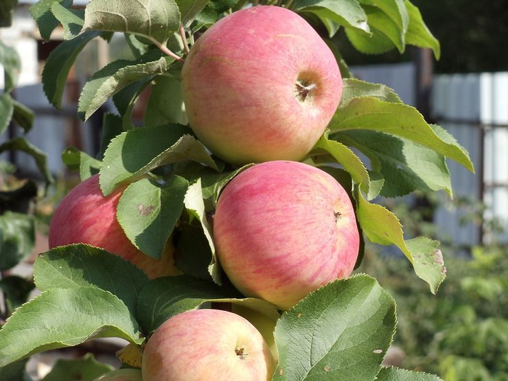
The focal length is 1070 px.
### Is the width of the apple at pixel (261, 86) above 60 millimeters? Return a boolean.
true

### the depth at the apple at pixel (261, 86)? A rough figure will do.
499 millimeters

